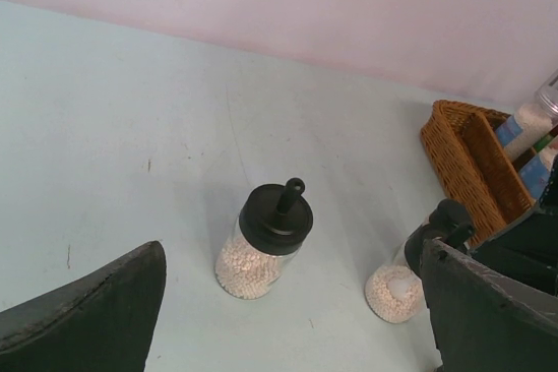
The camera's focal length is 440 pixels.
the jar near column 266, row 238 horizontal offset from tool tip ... Left: 23 mm
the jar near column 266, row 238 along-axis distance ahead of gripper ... 125 mm
